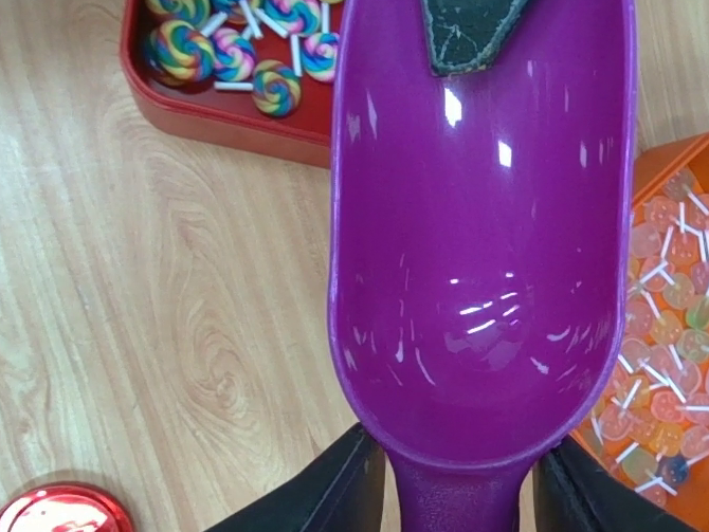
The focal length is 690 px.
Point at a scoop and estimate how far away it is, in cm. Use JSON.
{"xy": [480, 158], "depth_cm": 11.7}
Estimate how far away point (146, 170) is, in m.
0.327
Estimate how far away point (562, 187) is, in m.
0.117
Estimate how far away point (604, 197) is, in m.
0.116
